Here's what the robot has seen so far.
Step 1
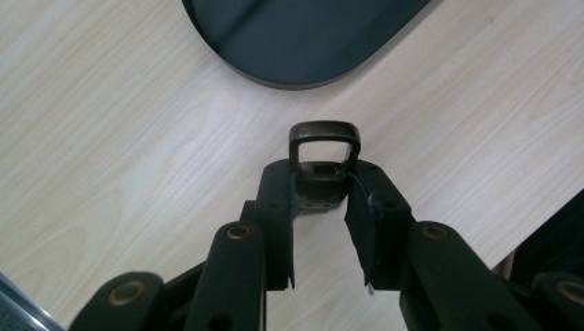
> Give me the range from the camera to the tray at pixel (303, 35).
about 21.9 cm
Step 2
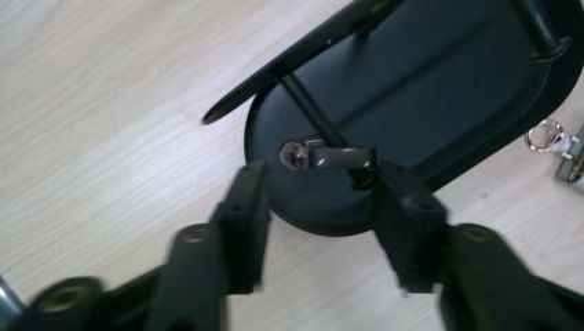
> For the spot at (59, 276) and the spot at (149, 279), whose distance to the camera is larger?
the spot at (59, 276)
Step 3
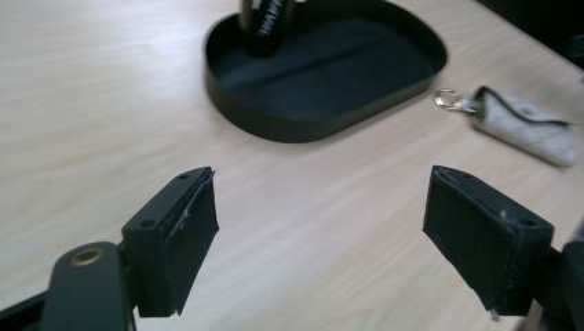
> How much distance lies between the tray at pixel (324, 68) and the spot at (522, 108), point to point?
about 21.6 cm
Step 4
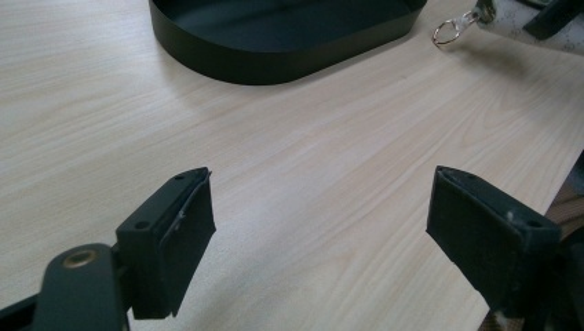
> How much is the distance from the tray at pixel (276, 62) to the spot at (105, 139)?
about 11.9 cm
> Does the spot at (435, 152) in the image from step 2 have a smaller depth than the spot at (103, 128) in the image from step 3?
nope
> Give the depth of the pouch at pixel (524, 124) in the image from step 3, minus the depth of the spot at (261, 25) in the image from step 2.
5.5 cm
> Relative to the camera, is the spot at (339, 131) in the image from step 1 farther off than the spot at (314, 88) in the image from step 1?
nope
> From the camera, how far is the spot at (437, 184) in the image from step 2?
about 26.7 cm
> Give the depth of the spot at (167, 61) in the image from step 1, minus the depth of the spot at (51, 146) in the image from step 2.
-3.7 cm
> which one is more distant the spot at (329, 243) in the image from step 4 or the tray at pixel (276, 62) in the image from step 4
the tray at pixel (276, 62) in the image from step 4
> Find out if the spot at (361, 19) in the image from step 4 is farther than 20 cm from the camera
yep
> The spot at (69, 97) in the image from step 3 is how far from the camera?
about 23.1 cm
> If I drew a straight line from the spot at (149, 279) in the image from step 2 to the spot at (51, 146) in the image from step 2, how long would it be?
about 26.3 cm
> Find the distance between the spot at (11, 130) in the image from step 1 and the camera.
about 22.1 cm
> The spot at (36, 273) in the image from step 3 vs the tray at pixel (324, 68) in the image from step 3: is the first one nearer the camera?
yep
